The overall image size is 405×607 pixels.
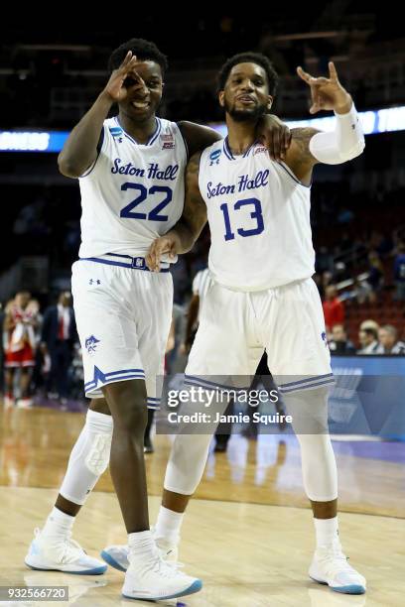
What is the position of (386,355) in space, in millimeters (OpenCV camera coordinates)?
(1915, 542, 9031)

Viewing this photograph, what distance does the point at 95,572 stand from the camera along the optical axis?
384 centimetres

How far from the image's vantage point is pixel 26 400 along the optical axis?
14.8 m

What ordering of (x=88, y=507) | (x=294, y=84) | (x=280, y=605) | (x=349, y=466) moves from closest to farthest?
(x=280, y=605) < (x=88, y=507) < (x=349, y=466) < (x=294, y=84)

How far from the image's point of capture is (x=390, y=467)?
24.7ft

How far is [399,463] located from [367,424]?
104cm

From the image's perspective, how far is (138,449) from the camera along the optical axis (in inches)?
138

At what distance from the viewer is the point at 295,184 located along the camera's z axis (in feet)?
12.4

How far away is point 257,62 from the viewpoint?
389 centimetres

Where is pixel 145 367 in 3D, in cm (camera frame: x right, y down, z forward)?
(-25, 28, 385)

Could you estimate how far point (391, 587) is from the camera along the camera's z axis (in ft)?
11.9

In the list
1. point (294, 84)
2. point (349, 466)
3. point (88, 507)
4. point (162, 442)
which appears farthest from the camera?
point (294, 84)

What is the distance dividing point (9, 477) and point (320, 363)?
3784mm

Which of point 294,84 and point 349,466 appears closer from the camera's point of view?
point 349,466

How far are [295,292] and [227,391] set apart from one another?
0.52 m

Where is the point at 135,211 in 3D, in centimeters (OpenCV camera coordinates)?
(-30, -41, 385)

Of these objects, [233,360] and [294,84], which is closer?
[233,360]

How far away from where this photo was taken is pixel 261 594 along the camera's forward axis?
137 inches

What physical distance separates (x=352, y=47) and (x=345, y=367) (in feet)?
45.7

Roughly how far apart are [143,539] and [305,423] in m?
0.85

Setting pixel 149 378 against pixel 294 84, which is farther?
pixel 294 84

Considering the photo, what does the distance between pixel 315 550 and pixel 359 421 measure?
189 inches

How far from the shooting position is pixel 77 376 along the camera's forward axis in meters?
14.9
